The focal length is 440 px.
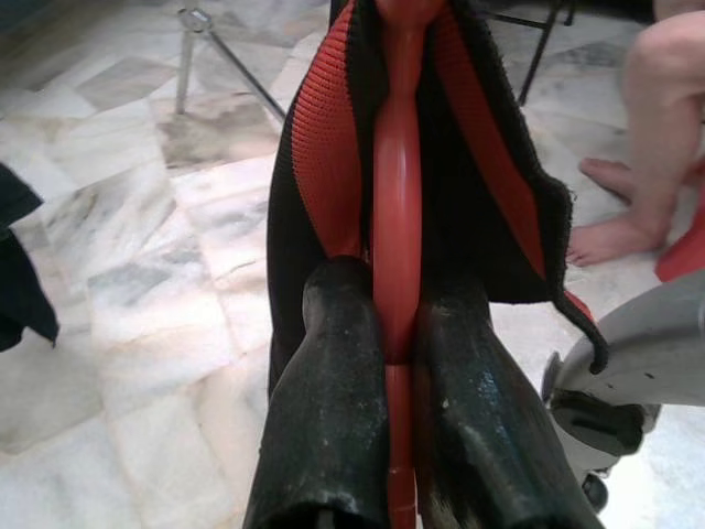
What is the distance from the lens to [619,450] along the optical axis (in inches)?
14.82

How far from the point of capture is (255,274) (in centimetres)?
95.1

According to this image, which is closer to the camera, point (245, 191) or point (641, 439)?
point (641, 439)

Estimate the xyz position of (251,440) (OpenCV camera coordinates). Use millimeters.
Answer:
(-174, 297, 771)

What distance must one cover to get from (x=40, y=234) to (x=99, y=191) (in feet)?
0.561

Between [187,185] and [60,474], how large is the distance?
669 mm

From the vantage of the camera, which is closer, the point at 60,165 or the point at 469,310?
the point at 469,310

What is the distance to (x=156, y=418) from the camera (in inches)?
31.56

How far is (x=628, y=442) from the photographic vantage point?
0.364m

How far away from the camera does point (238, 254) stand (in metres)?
0.984

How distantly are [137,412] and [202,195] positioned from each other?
20.63 inches

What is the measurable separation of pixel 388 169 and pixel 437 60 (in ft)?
0.066

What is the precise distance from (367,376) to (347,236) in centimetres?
4.8

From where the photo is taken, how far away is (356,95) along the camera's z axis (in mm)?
77

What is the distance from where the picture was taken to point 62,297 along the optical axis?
0.964 metres

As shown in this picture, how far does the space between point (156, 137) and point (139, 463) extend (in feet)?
2.824

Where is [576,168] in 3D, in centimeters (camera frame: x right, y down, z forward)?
(53.2, -24.0, 103.9)

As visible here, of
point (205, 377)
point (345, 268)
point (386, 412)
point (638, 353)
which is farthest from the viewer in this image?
point (205, 377)

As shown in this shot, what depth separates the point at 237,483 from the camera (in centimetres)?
73.4

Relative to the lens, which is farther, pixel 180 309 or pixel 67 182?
pixel 67 182

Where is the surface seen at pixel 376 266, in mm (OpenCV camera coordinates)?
(4, -1, 81)

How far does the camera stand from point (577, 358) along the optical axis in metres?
0.368

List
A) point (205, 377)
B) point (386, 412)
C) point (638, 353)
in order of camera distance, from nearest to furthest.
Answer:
1. point (386, 412)
2. point (638, 353)
3. point (205, 377)
